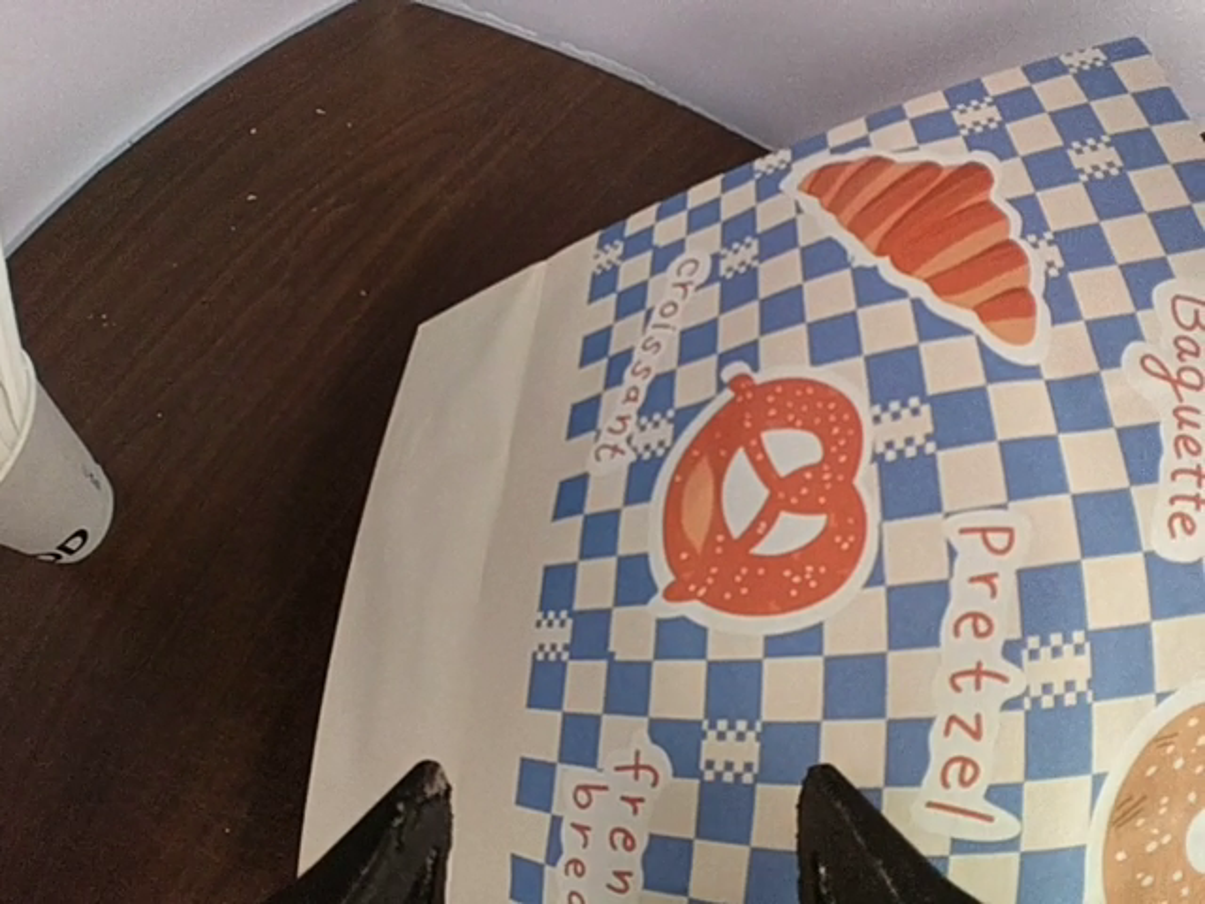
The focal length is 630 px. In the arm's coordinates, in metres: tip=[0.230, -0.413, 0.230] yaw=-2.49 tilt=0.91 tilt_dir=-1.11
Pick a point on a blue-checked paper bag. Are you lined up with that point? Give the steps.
Blue-checked paper bag: at (876, 484)
Going straight down, the gripper lands at: (586, 791)
Gap right in the picture ≈ 0.044 m
Gap up in the picture ≈ 0.054 m
Picture right, in the arm's axes = (cos(yaw), sin(yaw)) = (cos(-2.49), sin(-2.49)) = (-0.795, -0.606)
Picture up, in the arm's axes = (-sin(yaw), cos(yaw)) = (0.606, -0.795)
Move = gap right × picture right + gap up × picture up = 0.044 × (-0.795, -0.606) + 0.054 × (0.606, -0.795) = (-0.002, -0.070) m
Goal = tip + move = (0.230, -0.413) + (-0.002, -0.070) = (0.228, -0.483) m
Length of the move = √((-0.002)² + (-0.070)²) = 0.070 m
Lined up (within 0.02 m)? 0.070 ≥ 0.02, so no
